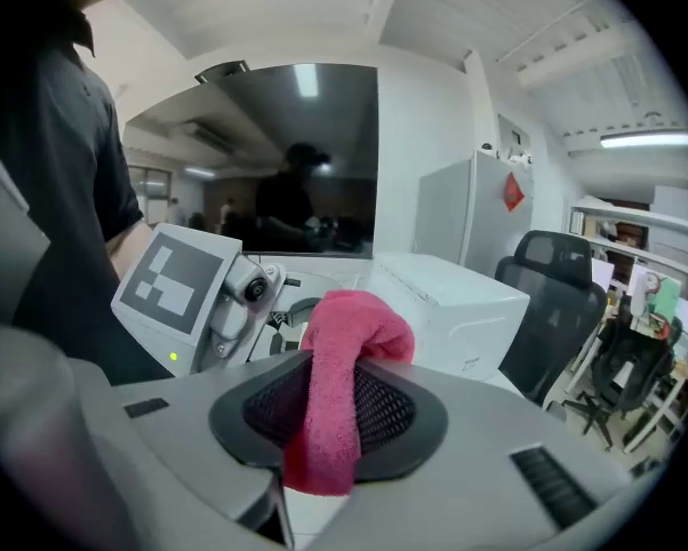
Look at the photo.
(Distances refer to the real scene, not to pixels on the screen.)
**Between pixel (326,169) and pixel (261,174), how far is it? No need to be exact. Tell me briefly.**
As the crow flies, pixel (261,174) to pixel (326,169) is 22 cm.

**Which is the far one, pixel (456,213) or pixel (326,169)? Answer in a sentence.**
Of pixel (456,213) and pixel (326,169), the more distant from the viewpoint is pixel (456,213).

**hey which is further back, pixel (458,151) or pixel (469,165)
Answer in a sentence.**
Between pixel (458,151) and pixel (469,165), the greater distance from the camera belongs to pixel (458,151).

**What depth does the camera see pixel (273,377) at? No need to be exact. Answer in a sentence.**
Seen from the camera, pixel (273,377) lies at a depth of 7 cm.

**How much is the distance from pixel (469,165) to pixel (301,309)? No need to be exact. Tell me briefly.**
The distance from pixel (469,165) to pixel (301,309) is 96 cm.

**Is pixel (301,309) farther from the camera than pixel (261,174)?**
No.

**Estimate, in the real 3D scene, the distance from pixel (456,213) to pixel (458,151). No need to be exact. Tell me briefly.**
The estimated distance from pixel (458,151) to pixel (456,213) is 79 cm.

